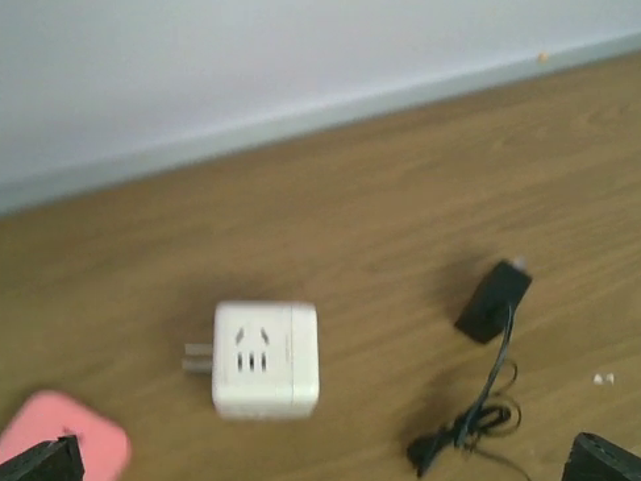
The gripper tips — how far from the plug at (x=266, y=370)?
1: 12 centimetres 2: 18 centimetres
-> 2: 18 centimetres
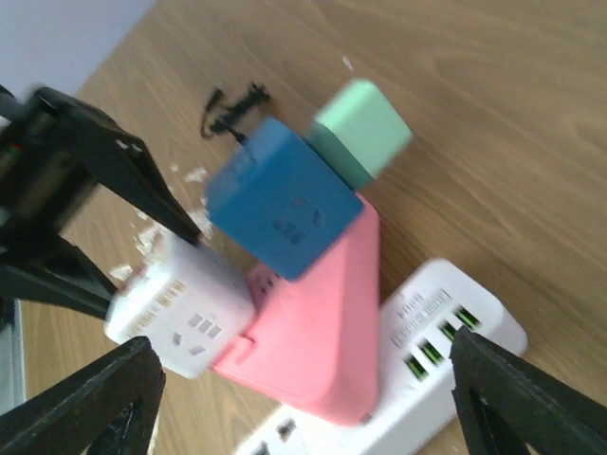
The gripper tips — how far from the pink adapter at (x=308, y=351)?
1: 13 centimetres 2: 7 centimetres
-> 2: 7 centimetres
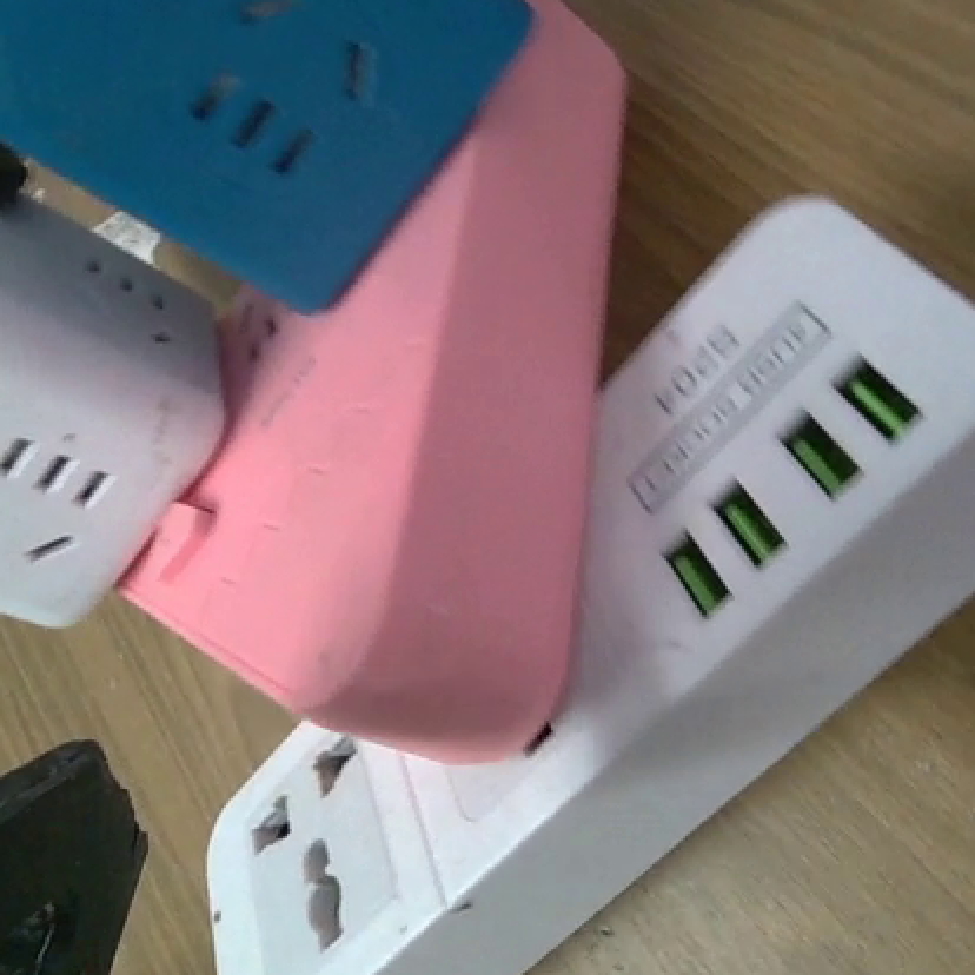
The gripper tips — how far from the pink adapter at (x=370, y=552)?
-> 4 centimetres
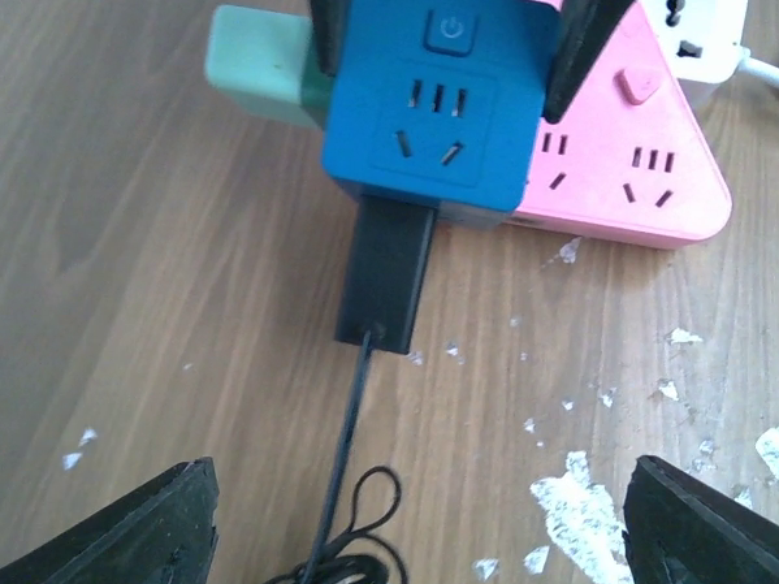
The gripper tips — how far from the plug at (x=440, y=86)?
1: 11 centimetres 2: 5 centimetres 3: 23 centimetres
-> 1: 11 centimetres
